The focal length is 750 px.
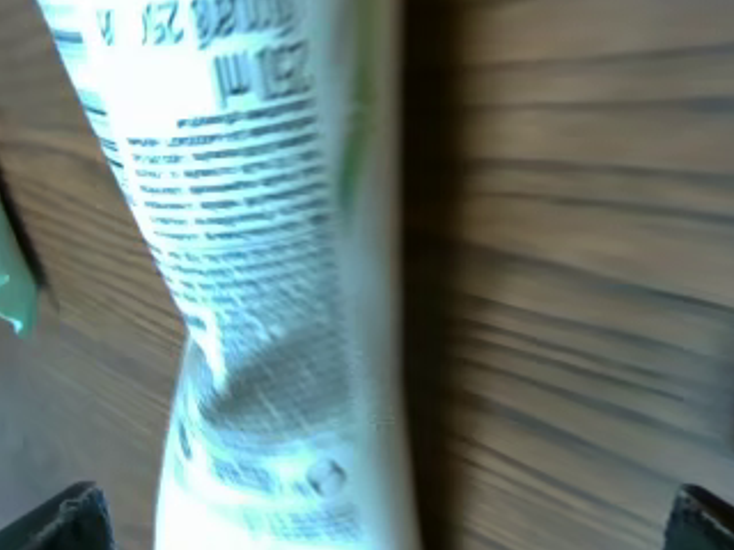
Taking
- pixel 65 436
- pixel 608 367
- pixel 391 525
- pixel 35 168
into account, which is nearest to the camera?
pixel 608 367

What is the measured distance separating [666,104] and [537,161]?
2.1 centimetres

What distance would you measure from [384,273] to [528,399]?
0.034 metres

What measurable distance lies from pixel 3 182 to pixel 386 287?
0.181 metres

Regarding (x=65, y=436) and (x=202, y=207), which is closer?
(x=202, y=207)

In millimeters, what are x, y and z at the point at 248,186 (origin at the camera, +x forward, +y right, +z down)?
(101, -16, -12)

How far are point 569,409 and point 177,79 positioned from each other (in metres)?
0.079

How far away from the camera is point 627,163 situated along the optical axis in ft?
0.321

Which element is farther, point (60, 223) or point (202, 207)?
point (60, 223)

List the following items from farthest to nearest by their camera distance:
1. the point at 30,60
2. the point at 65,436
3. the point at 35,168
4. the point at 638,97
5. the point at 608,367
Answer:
the point at 65,436 → the point at 35,168 → the point at 30,60 → the point at 608,367 → the point at 638,97

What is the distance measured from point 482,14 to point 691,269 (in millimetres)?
45

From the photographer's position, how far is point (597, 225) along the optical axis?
10.5 cm

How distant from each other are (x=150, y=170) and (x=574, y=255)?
0.062 meters

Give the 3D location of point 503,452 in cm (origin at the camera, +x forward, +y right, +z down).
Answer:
(13.6, 2.5, 3.2)

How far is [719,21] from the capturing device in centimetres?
8.3

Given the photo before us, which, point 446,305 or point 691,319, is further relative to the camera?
point 446,305

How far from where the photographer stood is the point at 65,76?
0.626 ft

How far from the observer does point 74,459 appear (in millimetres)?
317

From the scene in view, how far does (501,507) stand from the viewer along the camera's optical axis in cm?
14.3

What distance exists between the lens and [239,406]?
0.403ft

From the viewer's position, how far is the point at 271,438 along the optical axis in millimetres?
126

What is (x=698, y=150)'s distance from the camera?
91mm

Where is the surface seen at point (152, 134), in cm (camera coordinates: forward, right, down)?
(9.9, -2.8, -1.9)
